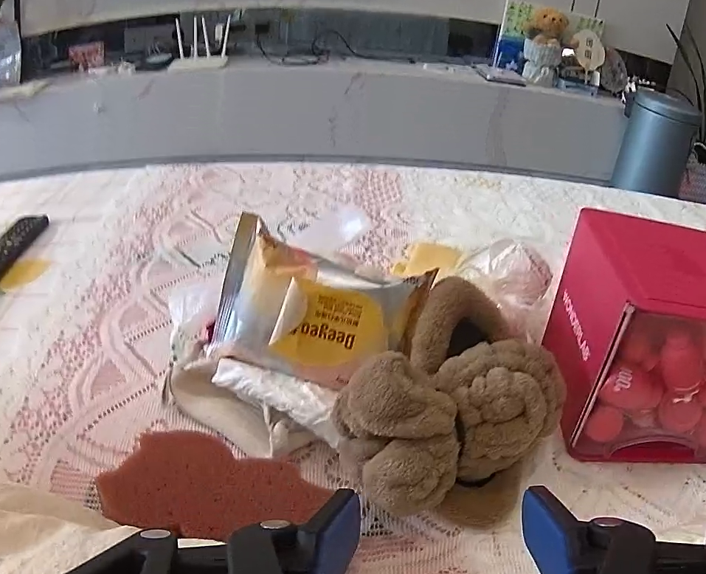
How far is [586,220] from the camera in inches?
12.60

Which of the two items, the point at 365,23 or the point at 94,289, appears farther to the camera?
the point at 365,23

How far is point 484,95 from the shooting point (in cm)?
169.6

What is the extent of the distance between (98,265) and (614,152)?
1808 millimetres

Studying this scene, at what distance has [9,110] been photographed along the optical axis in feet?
5.38

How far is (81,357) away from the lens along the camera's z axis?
36.4cm

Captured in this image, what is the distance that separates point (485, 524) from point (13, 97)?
2.06 meters

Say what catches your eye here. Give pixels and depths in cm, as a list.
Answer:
- red sponge (201, 485): 24.6 cm
- brown plush toy (451, 404): 25.0 cm
- wipes packet (319, 319): 29.2 cm

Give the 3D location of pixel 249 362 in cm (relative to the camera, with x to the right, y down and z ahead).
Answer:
(-5.9, 4.1, 30.6)

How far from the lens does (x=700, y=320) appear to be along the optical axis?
0.24m

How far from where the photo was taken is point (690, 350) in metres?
0.26

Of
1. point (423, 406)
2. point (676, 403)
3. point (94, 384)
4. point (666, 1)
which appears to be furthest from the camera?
point (666, 1)

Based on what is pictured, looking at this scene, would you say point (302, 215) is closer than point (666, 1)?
Yes

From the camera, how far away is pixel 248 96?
1694 mm

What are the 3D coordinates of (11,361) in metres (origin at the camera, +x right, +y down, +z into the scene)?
(-0.265, 0.045, 0.360)

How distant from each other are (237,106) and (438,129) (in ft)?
2.17

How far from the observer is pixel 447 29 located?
1.81 meters

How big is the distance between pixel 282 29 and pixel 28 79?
103.3 cm
